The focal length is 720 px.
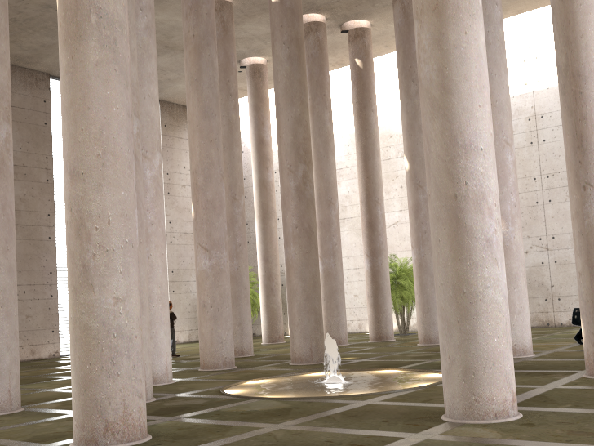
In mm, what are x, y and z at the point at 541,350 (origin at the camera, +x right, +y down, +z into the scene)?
(5473, 2842, 16093)

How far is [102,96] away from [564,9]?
23.9ft

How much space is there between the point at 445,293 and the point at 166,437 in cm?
352

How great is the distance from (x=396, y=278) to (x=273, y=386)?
46.3 feet

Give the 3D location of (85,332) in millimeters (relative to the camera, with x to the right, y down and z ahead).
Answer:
(-2285, 1176, 7799)

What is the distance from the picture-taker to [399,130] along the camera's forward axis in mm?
28735

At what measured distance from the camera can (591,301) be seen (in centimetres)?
1077

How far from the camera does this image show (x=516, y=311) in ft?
48.5

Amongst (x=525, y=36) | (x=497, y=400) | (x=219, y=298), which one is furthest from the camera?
(x=525, y=36)

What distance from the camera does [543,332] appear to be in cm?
2240

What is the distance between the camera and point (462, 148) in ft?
26.3

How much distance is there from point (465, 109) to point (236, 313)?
13.2 m

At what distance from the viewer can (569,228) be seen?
24.4 m

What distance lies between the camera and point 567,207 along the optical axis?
2453cm

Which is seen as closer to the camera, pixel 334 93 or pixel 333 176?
pixel 333 176

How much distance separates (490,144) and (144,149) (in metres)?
8.10

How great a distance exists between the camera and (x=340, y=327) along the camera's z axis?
22241 millimetres

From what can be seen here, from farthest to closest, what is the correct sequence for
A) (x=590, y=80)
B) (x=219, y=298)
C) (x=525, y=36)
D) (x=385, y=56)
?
(x=385, y=56) → (x=525, y=36) → (x=219, y=298) → (x=590, y=80)

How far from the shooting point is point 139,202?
38.5 feet

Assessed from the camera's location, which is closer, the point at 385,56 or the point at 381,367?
the point at 381,367

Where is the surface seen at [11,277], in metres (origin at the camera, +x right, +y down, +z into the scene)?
(-4.51, 0.86, 11.44)

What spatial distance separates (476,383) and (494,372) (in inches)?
9.2

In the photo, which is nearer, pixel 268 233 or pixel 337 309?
pixel 337 309
